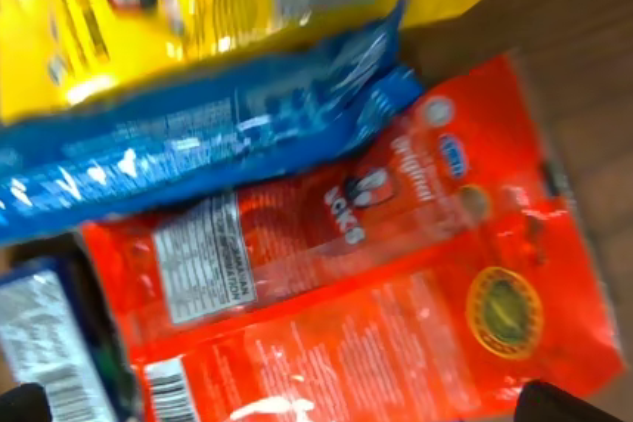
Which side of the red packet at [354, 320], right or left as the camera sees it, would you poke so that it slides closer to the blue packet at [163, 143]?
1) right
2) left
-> 1
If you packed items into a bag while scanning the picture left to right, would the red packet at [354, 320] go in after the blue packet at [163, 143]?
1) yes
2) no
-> 1
